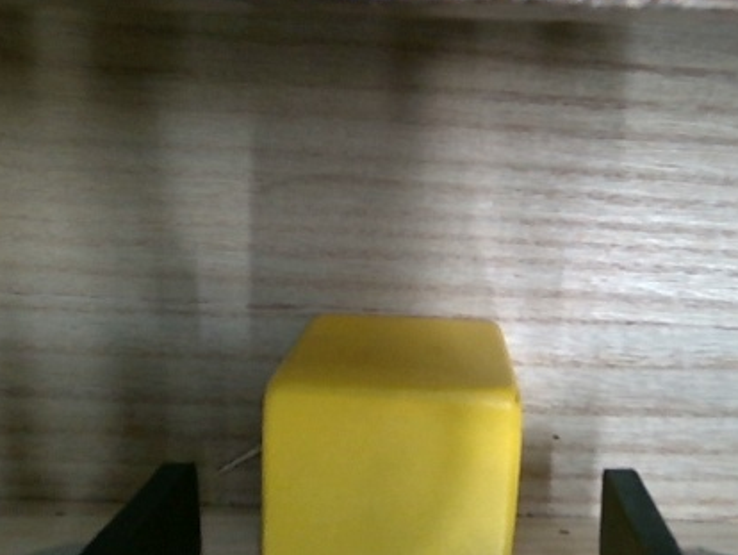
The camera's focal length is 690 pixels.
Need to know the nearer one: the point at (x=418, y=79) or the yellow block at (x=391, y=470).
Looks like the yellow block at (x=391, y=470).
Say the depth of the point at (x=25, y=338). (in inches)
7.4 inches from the camera.
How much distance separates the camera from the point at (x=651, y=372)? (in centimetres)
It's 17.3 centimetres away.
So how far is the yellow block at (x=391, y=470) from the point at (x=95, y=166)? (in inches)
4.1 inches
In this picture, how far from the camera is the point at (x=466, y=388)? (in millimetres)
133 millimetres, roughly.
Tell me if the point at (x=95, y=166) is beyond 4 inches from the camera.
Yes
